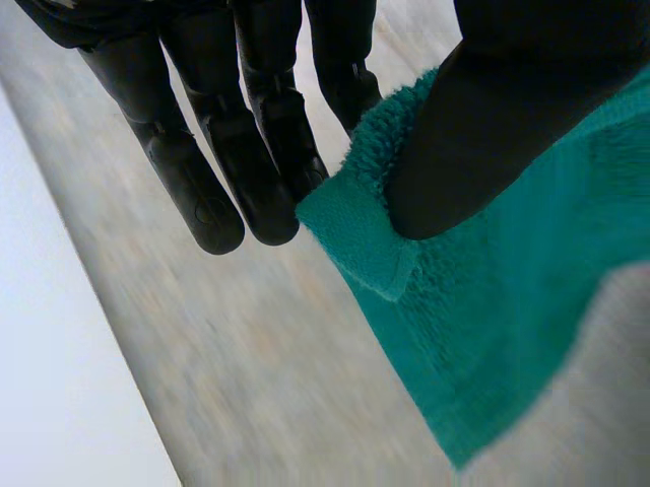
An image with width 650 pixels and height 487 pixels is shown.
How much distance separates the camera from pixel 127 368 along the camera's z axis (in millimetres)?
523

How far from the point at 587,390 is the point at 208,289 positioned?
18.92 inches

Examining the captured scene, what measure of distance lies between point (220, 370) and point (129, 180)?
1.033ft

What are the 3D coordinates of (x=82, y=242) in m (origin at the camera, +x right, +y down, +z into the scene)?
(-0.354, -0.006, 0.576)

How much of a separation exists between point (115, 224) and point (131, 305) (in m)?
0.12

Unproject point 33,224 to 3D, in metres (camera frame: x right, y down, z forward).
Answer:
(-0.432, -0.033, 0.582)

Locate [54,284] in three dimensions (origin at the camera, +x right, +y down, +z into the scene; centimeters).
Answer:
(-38.1, 5.3, 55.4)

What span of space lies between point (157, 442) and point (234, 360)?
0.14 m

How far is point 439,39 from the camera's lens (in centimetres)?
56.6

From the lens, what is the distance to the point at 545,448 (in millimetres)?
451

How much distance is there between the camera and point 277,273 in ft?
1.74

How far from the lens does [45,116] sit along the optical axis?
25.31 inches

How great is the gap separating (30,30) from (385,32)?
62.2 centimetres

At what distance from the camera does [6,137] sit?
2.056 ft

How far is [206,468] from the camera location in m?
0.49

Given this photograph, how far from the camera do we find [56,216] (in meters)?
0.59

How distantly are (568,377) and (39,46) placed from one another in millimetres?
957

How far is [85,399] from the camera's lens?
19.98 inches
